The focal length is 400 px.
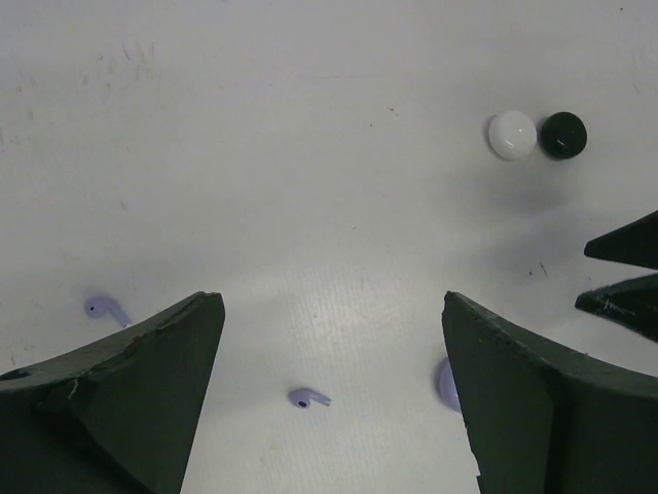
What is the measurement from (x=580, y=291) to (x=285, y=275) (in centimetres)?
30.1

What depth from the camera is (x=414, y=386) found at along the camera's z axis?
34.5 centimetres

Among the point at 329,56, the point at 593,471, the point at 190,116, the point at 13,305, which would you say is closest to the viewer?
the point at 593,471

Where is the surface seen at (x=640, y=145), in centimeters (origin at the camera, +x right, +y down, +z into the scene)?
(35.6, -12.1, 45.7)

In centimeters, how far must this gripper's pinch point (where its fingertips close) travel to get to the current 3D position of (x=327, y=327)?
18.9

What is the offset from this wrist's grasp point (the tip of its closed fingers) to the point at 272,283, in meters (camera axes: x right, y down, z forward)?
(-0.046, 0.008, 0.177)

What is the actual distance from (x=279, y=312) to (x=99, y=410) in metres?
0.251

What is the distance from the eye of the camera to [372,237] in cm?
35.5

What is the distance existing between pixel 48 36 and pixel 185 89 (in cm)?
10.6

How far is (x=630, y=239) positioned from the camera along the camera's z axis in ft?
1.077

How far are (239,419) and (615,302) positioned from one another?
28.3 cm

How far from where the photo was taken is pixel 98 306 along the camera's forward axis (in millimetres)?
287

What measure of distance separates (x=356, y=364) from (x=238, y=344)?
98 millimetres

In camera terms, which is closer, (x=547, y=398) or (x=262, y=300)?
(x=547, y=398)

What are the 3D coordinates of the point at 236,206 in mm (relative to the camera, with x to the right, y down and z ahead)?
(-75, -36, 328)

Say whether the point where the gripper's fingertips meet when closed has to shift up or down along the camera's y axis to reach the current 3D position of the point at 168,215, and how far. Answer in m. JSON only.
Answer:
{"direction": "up", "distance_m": 0.045}

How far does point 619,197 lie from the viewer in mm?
437

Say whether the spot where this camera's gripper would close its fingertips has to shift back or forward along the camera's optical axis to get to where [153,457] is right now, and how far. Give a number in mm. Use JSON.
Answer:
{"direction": "back", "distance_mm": 54}

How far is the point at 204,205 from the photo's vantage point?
321mm

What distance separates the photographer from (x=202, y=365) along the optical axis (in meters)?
0.129

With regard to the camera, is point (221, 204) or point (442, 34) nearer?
point (221, 204)

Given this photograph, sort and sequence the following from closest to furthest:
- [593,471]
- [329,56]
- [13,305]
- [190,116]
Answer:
[593,471]
[13,305]
[190,116]
[329,56]

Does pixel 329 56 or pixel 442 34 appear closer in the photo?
pixel 329 56

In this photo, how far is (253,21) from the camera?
0.355 metres

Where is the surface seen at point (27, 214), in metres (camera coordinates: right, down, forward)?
(-0.218, -0.026, 0.287)

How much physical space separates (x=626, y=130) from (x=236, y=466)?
1.740ft

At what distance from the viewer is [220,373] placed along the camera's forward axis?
0.306m
